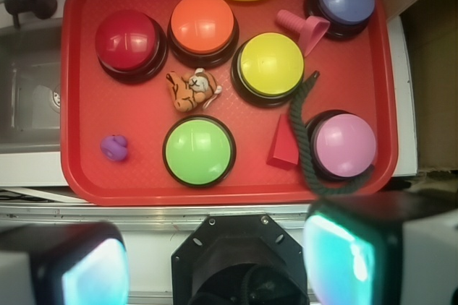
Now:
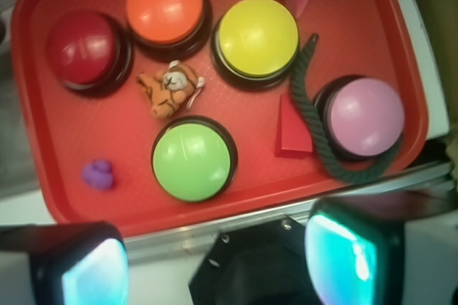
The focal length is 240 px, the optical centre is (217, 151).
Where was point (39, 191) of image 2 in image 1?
[58, 151]
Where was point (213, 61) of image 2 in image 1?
[232, 75]
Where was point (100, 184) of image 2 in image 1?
[116, 155]
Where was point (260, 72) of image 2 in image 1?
[268, 92]
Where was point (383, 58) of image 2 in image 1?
[369, 102]
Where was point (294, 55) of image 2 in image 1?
[297, 84]
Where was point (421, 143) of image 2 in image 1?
[388, 177]
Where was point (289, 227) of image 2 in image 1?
[267, 222]
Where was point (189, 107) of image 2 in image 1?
[204, 108]
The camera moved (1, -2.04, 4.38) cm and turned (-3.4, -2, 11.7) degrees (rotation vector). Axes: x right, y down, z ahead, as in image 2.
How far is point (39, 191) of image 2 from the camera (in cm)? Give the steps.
In image 1: (58, 151)
Lens distortion: too large to triangulate
Estimated depth ≈ 25.5 cm
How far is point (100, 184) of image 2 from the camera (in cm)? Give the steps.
In image 1: (116, 155)
Lens distortion: small
With the camera's turn undone = (116, 155) rotated by (3.4, 2, -11.7) degrees = (127, 160)
Shift in x = 127 - 100 = 27 px
Pixels from centre = 127 - 217 = -90 px
Depth = (focal length * move right - pixels from centre * move ahead) / shift = (240 * 1 - (-90) * 4.38) / 27 = (240 - (-394.2)) / 27 = 634.2 / 27 = 23.5 cm
